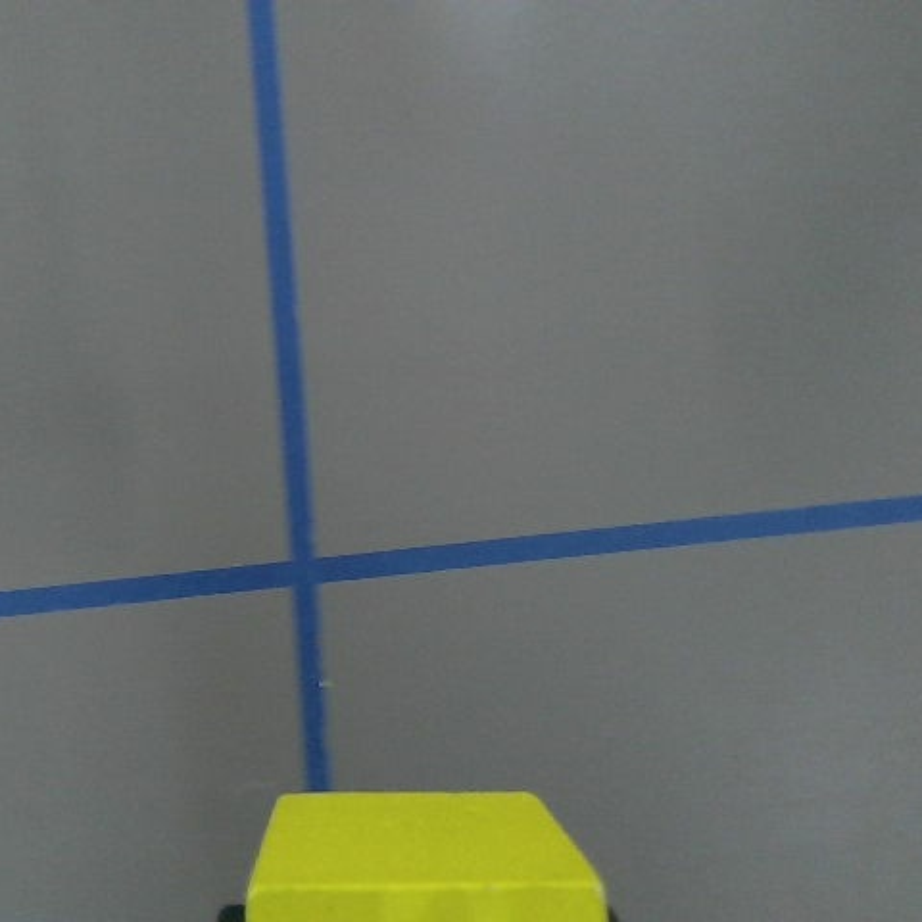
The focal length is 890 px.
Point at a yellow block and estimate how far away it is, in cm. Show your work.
Location: (342, 855)
Edges: (258, 857), (582, 857)
Apparent size = 582 - 258 = 324 px
Real size ≈ 5.0 cm
Depth = focal length * real size / apparent size = 890 * 5.0 / 324 = 13.7 cm
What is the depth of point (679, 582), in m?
0.345
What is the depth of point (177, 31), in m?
0.338
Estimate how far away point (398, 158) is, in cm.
34.0
